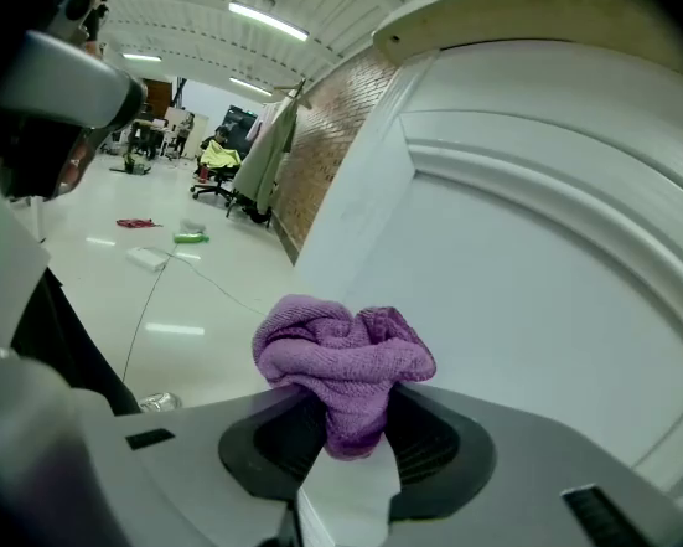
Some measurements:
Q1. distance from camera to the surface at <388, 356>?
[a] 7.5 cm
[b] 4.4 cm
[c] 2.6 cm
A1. a

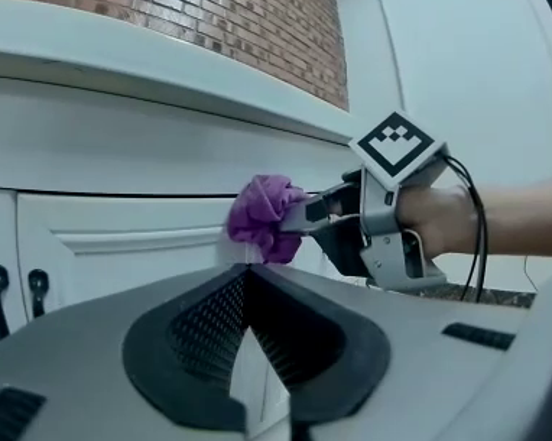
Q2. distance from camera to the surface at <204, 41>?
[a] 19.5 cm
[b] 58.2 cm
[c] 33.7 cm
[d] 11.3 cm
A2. b

